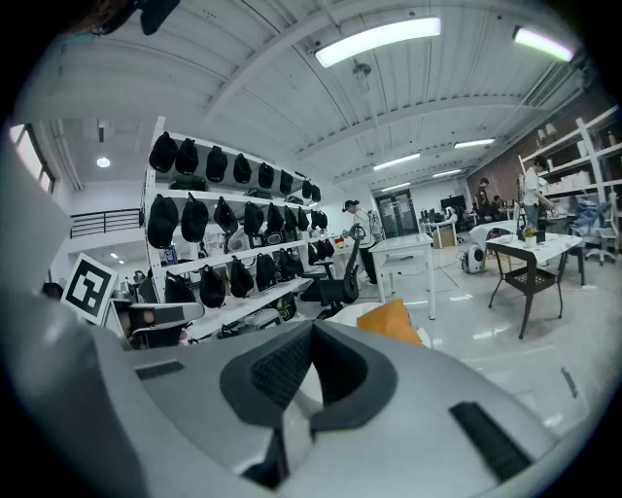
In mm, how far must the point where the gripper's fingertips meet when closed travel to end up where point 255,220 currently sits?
1044

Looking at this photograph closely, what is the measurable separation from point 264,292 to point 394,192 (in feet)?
19.64

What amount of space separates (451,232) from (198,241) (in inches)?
220.20

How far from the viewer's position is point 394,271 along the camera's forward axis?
4.431 ft

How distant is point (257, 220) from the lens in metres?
1.03

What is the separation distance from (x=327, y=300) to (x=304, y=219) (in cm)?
91.2

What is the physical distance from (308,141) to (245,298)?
2.94m

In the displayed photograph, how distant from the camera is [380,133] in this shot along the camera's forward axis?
2.31 m

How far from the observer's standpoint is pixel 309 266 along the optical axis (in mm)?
1971

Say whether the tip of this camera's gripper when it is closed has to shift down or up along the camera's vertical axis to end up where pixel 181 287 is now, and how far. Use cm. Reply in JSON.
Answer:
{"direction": "down", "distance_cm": 13.8}

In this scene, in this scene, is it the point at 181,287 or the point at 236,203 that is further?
the point at 236,203

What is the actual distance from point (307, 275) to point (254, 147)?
253.8 cm

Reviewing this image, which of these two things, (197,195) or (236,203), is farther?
(236,203)

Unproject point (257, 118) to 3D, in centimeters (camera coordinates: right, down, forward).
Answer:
(-85.7, -194.9, 165.6)

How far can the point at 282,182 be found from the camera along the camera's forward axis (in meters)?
1.46

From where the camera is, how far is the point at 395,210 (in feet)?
17.29

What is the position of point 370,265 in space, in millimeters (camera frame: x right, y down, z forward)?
(999, 275, 2526)

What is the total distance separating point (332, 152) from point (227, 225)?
10.377 ft

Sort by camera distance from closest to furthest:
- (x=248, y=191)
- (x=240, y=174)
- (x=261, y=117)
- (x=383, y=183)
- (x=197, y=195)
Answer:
(x=197, y=195) → (x=240, y=174) → (x=248, y=191) → (x=261, y=117) → (x=383, y=183)

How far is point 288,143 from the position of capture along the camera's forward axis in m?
2.45

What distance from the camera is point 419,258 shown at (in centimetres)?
138.2

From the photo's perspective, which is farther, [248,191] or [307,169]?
[307,169]

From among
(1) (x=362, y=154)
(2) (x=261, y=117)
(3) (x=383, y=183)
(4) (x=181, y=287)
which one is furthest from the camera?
(3) (x=383, y=183)

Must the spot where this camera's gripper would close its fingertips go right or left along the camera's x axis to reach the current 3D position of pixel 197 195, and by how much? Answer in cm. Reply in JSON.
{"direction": "left", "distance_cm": 71.7}

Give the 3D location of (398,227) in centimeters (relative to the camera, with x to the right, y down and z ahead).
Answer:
(330.5, -89.0, 528.6)

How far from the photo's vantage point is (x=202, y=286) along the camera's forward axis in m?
0.68

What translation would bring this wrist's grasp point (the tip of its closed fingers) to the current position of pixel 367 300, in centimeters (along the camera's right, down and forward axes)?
(78.8, 69.1, 193.1)
